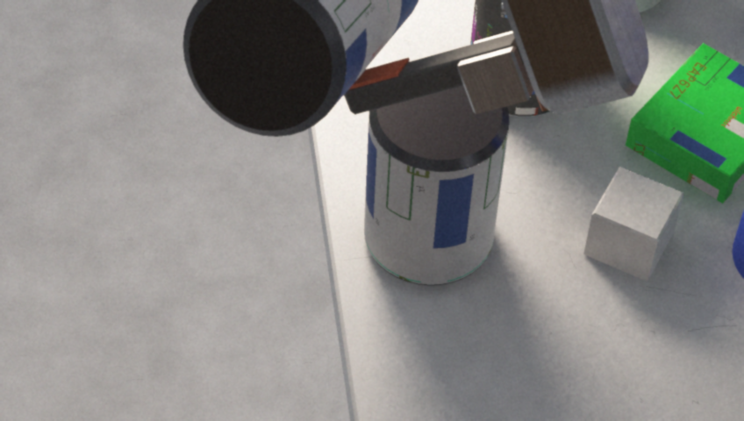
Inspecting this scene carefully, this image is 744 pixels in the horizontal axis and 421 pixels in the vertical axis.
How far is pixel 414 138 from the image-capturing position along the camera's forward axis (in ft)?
3.06

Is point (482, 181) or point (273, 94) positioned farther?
point (482, 181)

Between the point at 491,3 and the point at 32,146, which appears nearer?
the point at 491,3

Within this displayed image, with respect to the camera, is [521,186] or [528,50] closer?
[528,50]

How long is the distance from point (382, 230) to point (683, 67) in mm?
226

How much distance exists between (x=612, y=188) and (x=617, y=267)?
4.6cm

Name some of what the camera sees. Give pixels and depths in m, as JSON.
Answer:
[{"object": "can", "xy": [433, 186], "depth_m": 0.935}, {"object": "box", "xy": [697, 124], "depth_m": 1.054}]

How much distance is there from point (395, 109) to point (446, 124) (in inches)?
1.11

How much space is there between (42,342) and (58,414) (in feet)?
0.28

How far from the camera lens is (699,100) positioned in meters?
1.07

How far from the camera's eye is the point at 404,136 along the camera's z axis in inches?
36.72

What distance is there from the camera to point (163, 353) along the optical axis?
1.80 m

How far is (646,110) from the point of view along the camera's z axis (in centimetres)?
105.9

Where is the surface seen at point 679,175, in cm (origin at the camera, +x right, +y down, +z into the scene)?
(18.1, -2.0, 106.1)

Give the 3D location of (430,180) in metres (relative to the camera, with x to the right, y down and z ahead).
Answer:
(0.030, -0.016, 0.931)

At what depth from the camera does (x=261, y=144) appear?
6.449 feet

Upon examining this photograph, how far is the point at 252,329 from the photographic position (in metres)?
1.82

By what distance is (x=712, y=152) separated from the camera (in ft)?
3.42
